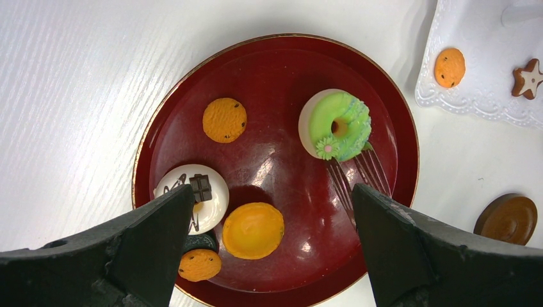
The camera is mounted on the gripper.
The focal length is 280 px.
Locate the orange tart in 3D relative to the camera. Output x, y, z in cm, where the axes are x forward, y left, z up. 27.4, 2.2, -7.6
